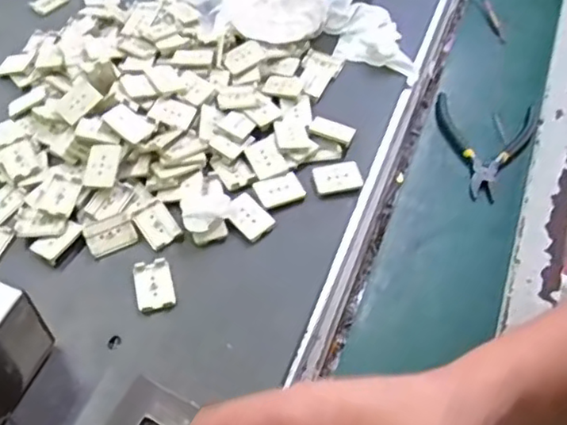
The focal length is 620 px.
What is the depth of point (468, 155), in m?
0.58
